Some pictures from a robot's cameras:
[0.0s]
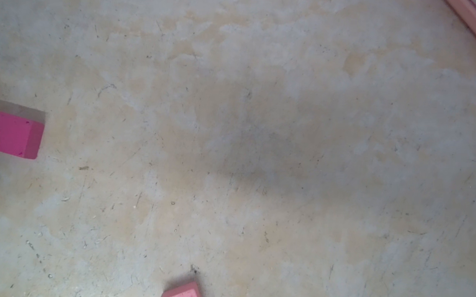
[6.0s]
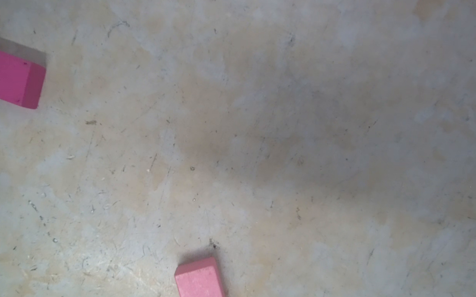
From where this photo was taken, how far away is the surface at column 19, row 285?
roughly 16.7 centimeters
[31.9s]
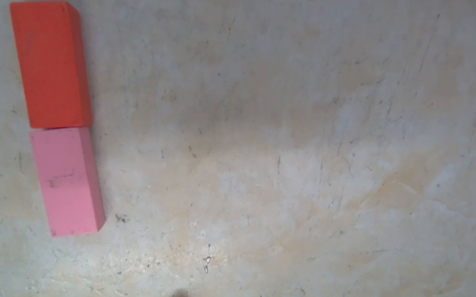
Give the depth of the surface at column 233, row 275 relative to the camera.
roughly 17.8 centimeters
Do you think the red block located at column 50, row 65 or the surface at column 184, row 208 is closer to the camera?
the red block located at column 50, row 65
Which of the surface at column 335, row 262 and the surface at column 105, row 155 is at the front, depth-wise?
the surface at column 105, row 155
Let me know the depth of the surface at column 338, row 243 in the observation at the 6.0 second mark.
roughly 18.4 centimeters
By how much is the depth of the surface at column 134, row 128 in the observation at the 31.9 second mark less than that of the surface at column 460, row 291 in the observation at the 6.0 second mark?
4.1 centimeters
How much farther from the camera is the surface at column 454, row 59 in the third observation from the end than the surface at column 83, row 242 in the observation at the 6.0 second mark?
6.6 centimeters
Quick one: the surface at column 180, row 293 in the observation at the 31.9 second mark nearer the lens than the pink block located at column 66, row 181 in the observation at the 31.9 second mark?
no
